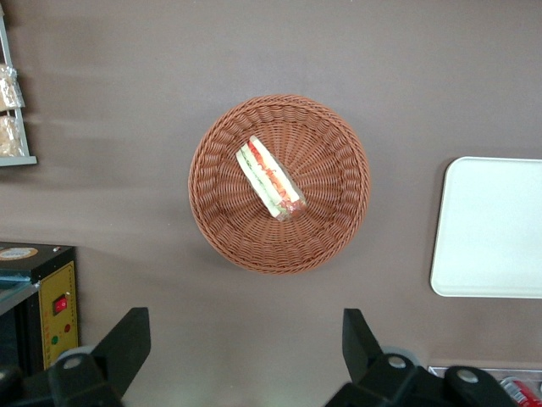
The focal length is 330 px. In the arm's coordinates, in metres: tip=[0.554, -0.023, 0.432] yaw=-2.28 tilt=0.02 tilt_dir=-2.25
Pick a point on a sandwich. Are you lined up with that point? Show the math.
Sandwich: pixel (269, 178)
Going straight down, the gripper lands at: (261, 198)
Gap right in the picture ≈ 0.015 m
Gap up in the picture ≈ 0.041 m
Picture right, in the arm's axes = (cos(yaw), sin(yaw)) = (cos(-2.28), sin(-2.28)) = (-0.651, -0.759)
Picture up, in the arm's axes = (-sin(yaw), cos(yaw)) = (0.759, -0.651)
Move = gap right × picture right + gap up × picture up = 0.015 × (-0.651, -0.759) + 0.041 × (0.759, -0.651) = (0.021, -0.038) m
New position = tip + move = (0.554, -0.023) + (0.021, -0.038) = (0.575, -0.061) m
Length of the move = √(0.021² + (-0.038)²) = 0.043 m
Lined up (within 0.02 m)? 0.043 ≥ 0.02, so no
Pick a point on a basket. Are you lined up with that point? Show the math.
Basket: pixel (329, 220)
Going straight down, the gripper lands at: (261, 198)
Gap right in the picture ≈ 0.120 m
Gap up in the picture ≈ -0.042 m
Picture right, in the arm's axes = (cos(yaw), sin(yaw)) = (cos(-2.28), sin(-2.28)) = (-0.651, -0.759)
Picture up, in the arm's axes = (-sin(yaw), cos(yaw)) = (0.759, -0.651)
Move = gap right × picture right + gap up × picture up = 0.120 × (-0.651, -0.759) + (-0.042) × (0.759, -0.651) = (-0.110, -0.064) m
New position = tip + move = (0.554, -0.023) + (-0.110, -0.064) = (0.444, -0.087) m
Length of the move = √((-0.110)² + (-0.064)²) = 0.127 m
Lined up (within 0.02 m)? 0.127 ≥ 0.02, so no
